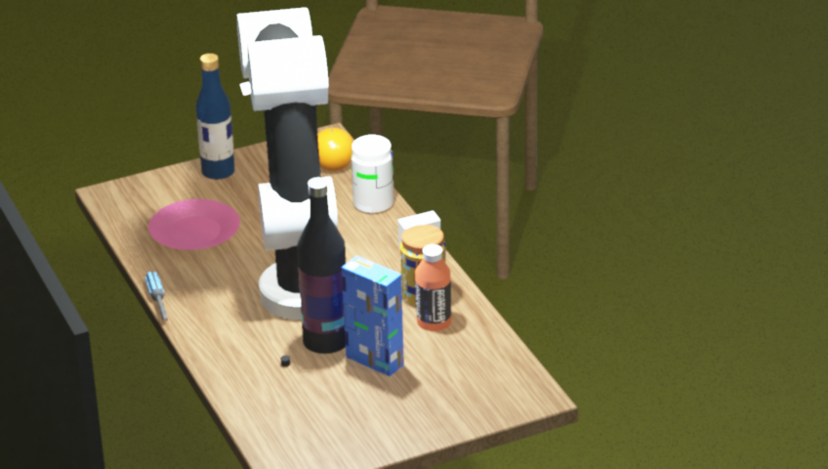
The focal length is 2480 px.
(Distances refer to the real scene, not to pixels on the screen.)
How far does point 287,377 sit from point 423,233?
33.3cm

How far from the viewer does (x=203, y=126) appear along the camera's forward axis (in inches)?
171.03

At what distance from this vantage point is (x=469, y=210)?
593.0cm

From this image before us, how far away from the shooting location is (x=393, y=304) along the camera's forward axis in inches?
151.43

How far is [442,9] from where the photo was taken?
266.10 inches

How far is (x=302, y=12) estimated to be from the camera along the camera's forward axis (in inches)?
162.41

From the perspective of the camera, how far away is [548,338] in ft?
18.031

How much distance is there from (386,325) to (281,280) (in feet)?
0.872

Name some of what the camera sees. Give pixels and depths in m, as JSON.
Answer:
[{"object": "plate", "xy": [193, 224], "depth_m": 4.275}]

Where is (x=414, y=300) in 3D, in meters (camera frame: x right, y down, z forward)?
(0.001, 0.108, 4.052)

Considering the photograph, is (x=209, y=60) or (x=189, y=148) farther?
(x=189, y=148)

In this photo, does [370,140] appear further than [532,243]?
No

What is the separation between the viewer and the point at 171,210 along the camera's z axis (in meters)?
4.295

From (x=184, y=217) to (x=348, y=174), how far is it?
312 mm

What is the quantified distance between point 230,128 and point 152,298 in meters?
0.419

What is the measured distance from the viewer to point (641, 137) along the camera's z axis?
20.300ft

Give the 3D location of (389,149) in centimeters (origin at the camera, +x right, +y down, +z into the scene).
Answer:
(-4.3, -14.6, 424.6)

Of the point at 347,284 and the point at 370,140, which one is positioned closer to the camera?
the point at 347,284
